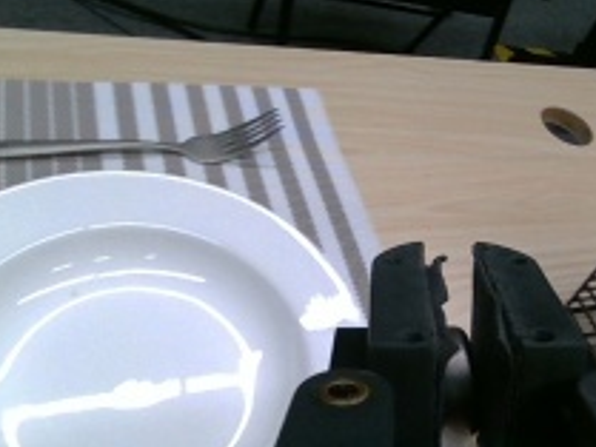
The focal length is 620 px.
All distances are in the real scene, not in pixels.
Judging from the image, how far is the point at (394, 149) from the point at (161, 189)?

about 7.1 inches

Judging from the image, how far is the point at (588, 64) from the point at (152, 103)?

about 62.9 inches

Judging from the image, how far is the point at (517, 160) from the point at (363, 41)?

about 51.7 inches

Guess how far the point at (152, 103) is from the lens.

about 16.7 inches

